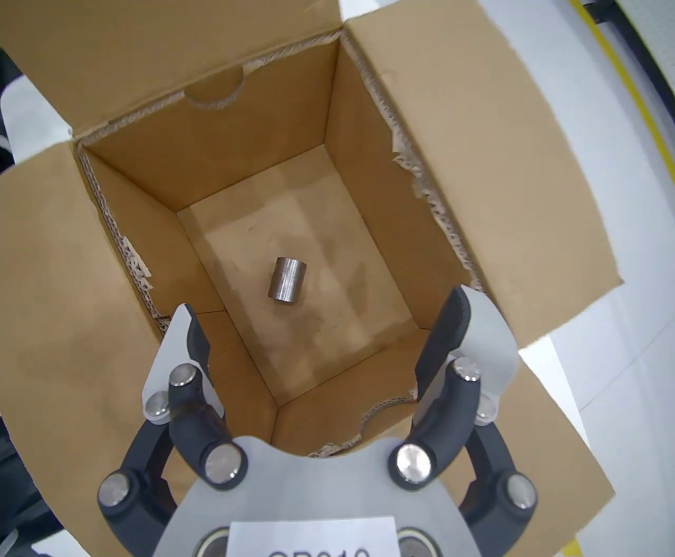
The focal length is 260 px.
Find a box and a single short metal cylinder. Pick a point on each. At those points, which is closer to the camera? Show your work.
Box: pixel (475, 174), depth ≈ 19.6 cm
Single short metal cylinder: pixel (287, 279), depth ≈ 29.6 cm
Compare the depths: 19.6 < 29.6
Closer: box
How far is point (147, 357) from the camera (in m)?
0.161
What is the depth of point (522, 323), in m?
0.195
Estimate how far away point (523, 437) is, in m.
0.166
